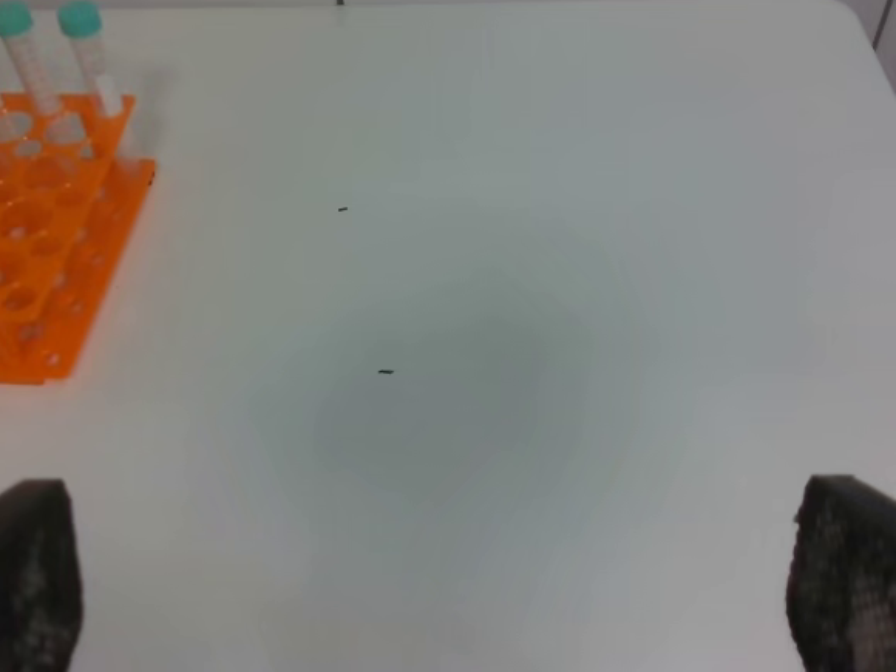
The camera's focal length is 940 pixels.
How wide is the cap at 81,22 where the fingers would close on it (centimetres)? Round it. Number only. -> 2
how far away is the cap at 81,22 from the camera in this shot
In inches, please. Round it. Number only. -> 20
